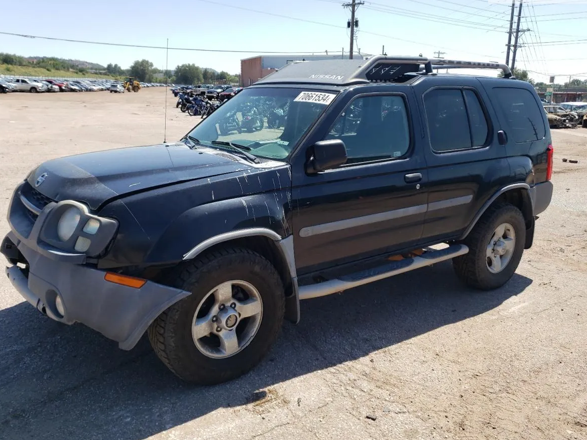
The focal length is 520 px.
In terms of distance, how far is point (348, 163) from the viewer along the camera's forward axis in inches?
154

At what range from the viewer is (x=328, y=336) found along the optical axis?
4133 millimetres

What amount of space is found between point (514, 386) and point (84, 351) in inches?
117

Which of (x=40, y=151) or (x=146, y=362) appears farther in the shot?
(x=40, y=151)

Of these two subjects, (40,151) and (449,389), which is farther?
(40,151)

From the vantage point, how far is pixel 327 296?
16.2ft

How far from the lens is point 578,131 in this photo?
3106 cm

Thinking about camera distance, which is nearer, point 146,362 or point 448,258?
point 146,362

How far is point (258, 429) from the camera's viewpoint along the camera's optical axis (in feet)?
9.72

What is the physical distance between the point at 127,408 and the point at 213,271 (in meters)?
0.96

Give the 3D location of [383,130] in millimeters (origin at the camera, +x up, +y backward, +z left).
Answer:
(716, -4188, -719)

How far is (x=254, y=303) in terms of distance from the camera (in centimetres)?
341

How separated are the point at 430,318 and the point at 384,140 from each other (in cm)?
163

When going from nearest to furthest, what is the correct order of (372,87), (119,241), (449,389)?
(119,241) → (449,389) → (372,87)

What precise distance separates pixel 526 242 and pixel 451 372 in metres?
2.52

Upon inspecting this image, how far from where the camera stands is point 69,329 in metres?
3.94

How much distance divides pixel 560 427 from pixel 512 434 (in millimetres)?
326

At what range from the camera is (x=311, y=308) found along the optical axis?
465cm

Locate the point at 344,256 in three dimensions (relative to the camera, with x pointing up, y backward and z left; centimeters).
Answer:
(-28, -402, -39)

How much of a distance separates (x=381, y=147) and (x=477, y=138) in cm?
126

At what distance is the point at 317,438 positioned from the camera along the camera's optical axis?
2.91m

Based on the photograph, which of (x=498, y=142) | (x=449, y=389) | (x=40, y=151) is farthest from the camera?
(x=40, y=151)

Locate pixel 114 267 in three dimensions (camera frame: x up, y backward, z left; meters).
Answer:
(-0.27, -2.91, 1.01)
